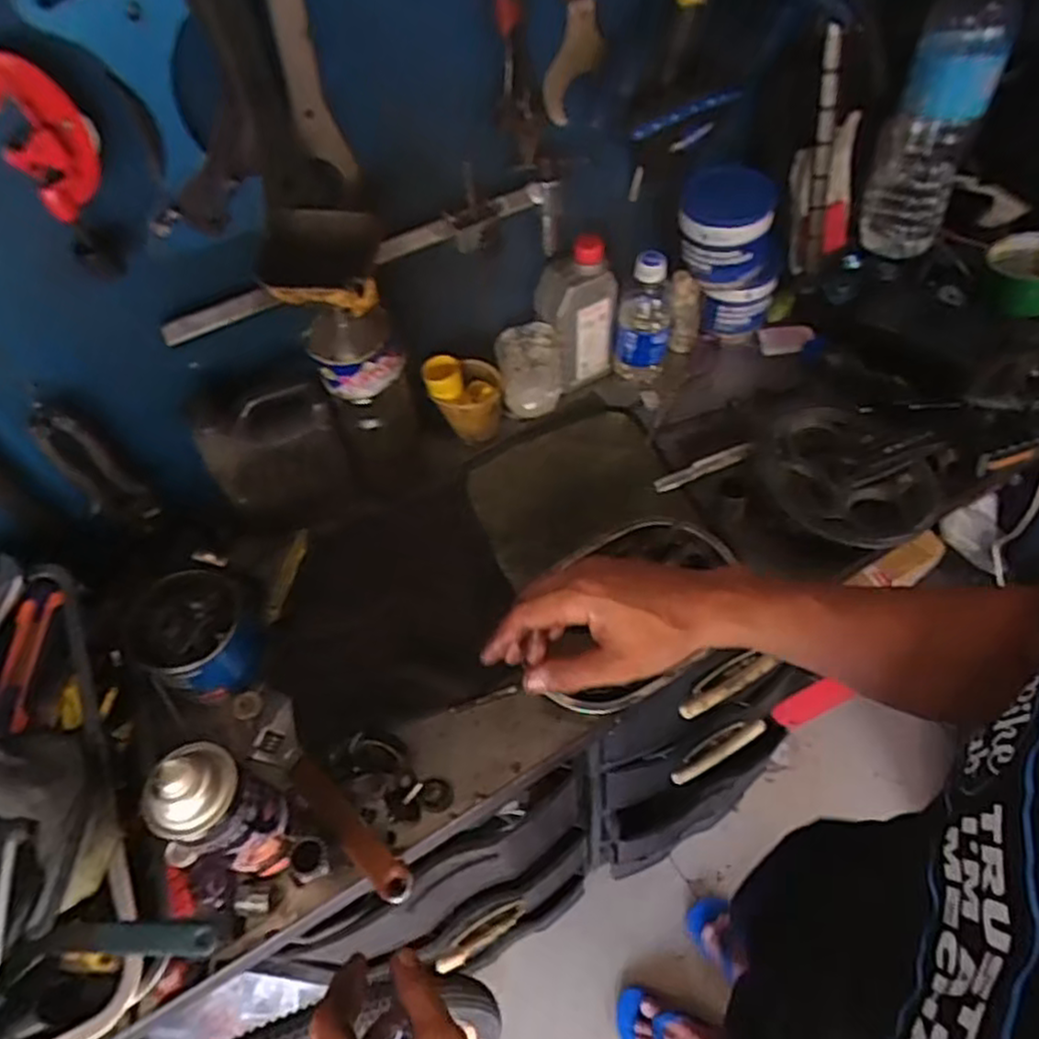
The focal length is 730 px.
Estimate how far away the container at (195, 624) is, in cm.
67.0
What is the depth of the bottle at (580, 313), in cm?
83.2
